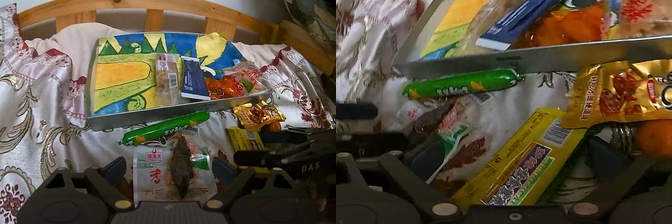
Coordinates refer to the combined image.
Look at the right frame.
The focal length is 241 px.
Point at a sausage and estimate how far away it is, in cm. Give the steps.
Position in the image: (461, 83)
Edge pixels: (462, 74), (465, 94)
Apparent size = sqrt((465 - 462)**2 + (94 - 74)**2) = 20 px
True size ~ 1.9 cm
Depth = focal length * true size / apparent size = 241 * 1.9 / 20 = 22.9 cm
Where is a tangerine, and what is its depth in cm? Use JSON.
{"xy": [661, 138], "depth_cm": 11.6}
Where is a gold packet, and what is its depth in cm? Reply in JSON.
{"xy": [638, 96], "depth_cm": 13.8}
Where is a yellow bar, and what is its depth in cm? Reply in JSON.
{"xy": [522, 169], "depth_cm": 14.0}
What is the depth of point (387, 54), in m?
0.32
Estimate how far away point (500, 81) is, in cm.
21.2
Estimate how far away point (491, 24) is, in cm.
24.4
